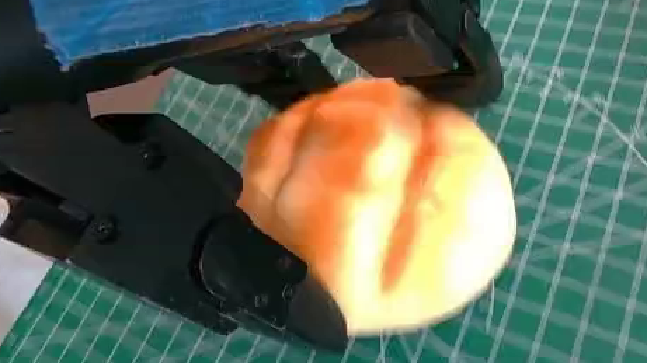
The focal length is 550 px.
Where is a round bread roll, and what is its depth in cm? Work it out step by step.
Pixel: (378, 181)
Endpoints: (303, 100), (472, 299)
Size in the image = sqrt((472 - 303)**2 + (299 - 100)**2) = 261 px
Physical size ~ 6.5 cm
Distance = focal length * physical size / size in the image = 550 * 6.5 / 261 = 13.7 cm
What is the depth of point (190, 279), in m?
0.09
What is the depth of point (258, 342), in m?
0.17
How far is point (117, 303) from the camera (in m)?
0.19
